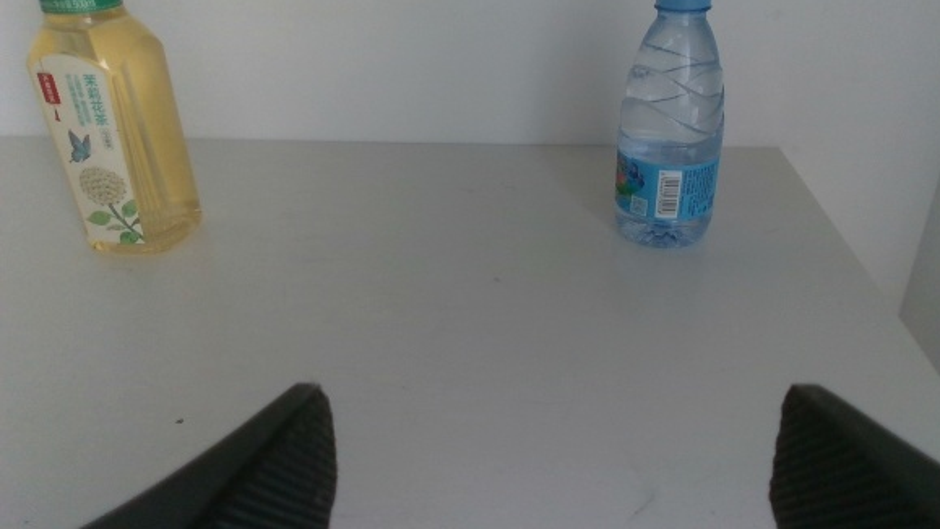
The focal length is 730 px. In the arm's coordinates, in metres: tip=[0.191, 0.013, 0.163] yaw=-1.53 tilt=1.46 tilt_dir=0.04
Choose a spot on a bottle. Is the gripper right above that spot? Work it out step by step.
Bottle: at (99, 73)
Spot straight below the gripper: below the picture
Offset right in the picture ≈ -0.243 m
Offset up in the picture ≈ 0.316 m
Picture right, in the arm's axes = (cos(yaw), sin(yaw)) = (cos(-1.53), sin(-1.53)) = (0.041, -0.999)
Picture up, in the arm's axes = (-sin(yaw), cos(yaw)) = (0.999, 0.041)
Move = offset right × picture right + offset up × picture up = -0.243 × (0.041, -0.999) + 0.316 × (0.999, 0.041) = (0.306, 0.256) m
New position = tip + move = (0.191, 0.013) + (0.306, 0.256) = (0.497, 0.269) m
Distance to move = √(0.306² + 0.256²) = 0.399 m
Lined up (within 0.02 m)? 0.399 ≥ 0.02, so no
